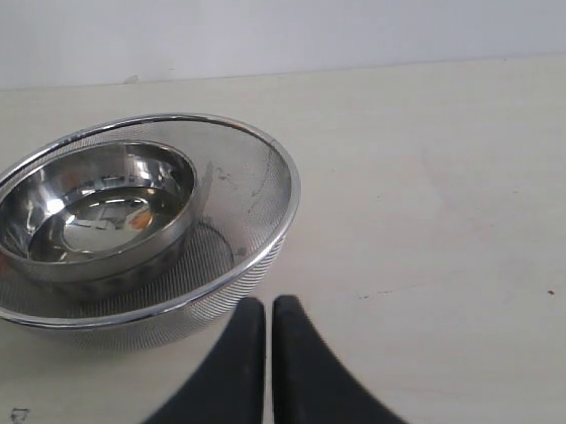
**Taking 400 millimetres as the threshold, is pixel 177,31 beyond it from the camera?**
Yes.

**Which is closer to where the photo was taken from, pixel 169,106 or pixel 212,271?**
Pixel 212,271.

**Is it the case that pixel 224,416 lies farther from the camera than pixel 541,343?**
No.

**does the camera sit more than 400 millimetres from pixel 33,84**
Yes.

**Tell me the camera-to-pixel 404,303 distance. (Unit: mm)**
324 millimetres.

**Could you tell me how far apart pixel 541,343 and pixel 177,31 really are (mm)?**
524 millimetres.

